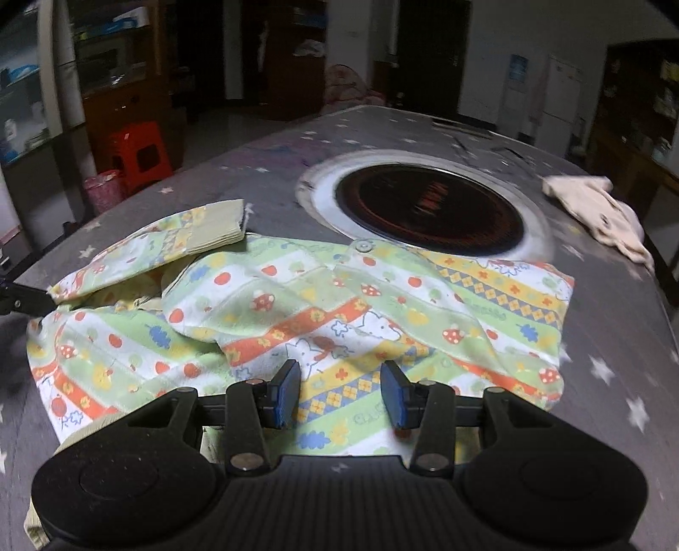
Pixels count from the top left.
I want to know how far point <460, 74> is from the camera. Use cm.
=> Its depth is about 343.5 cm.
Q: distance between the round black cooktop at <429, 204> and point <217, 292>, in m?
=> 0.278 m
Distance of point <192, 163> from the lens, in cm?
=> Approximately 226.7 cm.
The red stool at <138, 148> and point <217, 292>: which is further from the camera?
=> The red stool at <138, 148>, it's more distant.
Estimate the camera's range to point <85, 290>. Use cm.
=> That's 15.7 cm.
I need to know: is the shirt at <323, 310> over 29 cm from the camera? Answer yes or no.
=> No.
